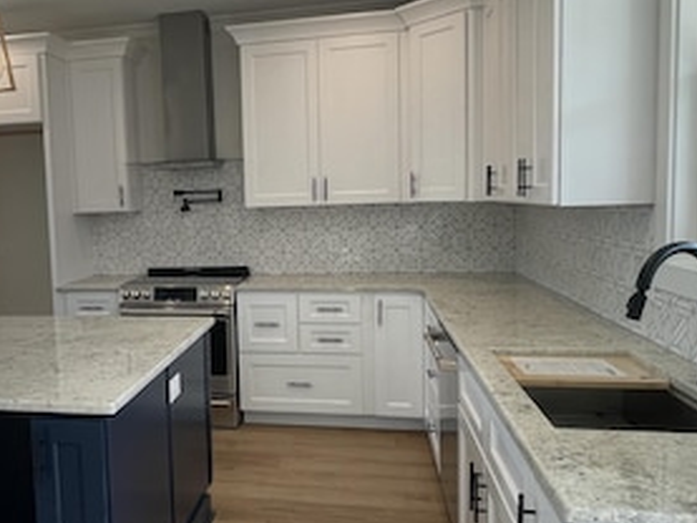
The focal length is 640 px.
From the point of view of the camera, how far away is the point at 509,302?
127 inches

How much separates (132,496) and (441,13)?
117 inches

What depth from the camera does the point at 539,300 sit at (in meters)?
3.31

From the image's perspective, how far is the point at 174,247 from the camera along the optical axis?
447 cm

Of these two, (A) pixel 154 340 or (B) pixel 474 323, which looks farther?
(B) pixel 474 323

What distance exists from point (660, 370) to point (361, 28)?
8.65 ft

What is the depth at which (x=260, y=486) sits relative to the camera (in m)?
3.14

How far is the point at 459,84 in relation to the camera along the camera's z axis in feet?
12.2

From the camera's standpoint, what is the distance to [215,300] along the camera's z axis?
12.6 ft

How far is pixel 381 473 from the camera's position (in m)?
3.37

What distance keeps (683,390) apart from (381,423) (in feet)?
7.44

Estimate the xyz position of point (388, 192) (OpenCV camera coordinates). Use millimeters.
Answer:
(193, -422, 4030)

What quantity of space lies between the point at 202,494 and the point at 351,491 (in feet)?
2.54

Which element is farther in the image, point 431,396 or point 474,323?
point 431,396

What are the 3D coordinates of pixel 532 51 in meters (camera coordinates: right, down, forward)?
(0.64, -0.79, 2.59)

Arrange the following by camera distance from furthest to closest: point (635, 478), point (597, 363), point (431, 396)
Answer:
point (431, 396) > point (597, 363) > point (635, 478)

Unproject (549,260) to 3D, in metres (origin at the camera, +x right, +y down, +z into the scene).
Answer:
(0.97, -0.01, 3.60)

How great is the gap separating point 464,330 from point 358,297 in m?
1.32

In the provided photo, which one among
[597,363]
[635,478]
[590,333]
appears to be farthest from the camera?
[590,333]

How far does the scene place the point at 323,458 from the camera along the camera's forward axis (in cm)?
353

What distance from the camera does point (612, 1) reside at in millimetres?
2298

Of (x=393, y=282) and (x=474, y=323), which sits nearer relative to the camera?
(x=474, y=323)

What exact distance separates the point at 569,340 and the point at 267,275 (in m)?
2.33
